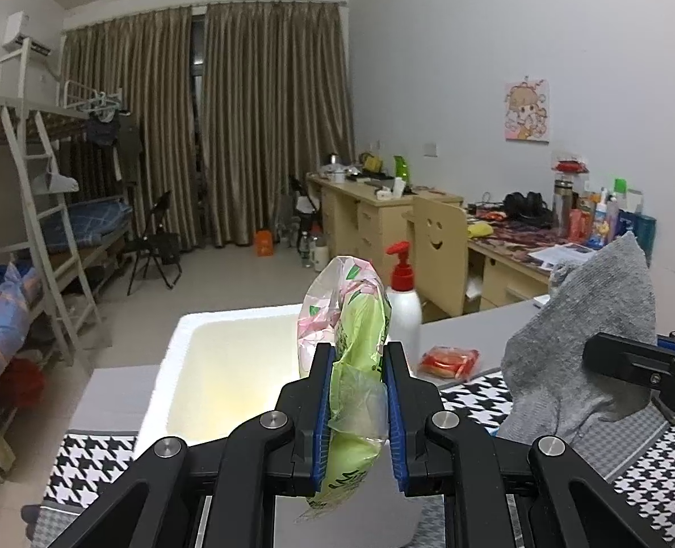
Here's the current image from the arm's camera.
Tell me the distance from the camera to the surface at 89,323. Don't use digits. two hundred three centimetres
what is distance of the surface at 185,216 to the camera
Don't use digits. three hundred forty-five centimetres
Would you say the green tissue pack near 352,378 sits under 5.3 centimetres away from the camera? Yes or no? no
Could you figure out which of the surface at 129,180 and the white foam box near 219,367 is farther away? the surface at 129,180
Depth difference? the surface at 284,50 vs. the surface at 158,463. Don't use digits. three hundred eight centimetres
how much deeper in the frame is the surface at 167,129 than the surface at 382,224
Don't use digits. one hundred twenty-six centimetres
